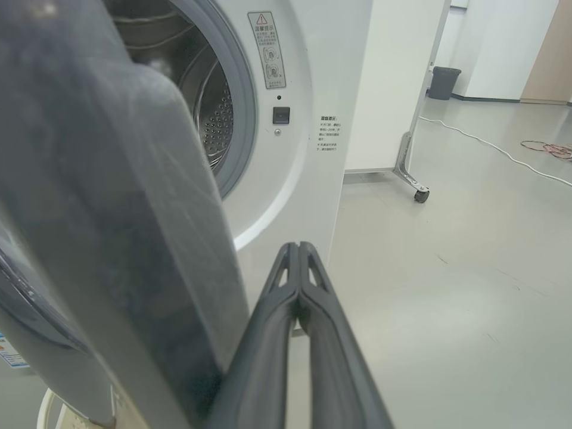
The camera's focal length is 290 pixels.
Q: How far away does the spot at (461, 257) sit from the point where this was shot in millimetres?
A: 868
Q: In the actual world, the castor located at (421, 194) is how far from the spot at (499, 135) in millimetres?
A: 1386
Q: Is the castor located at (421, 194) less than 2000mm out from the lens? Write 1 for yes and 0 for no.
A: 1
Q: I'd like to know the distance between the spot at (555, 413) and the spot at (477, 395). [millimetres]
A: 141
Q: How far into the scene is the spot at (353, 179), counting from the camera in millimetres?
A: 1282
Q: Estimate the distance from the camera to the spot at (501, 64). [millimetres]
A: 2890
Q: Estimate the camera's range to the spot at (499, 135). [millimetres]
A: 1977
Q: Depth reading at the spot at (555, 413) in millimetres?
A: 504
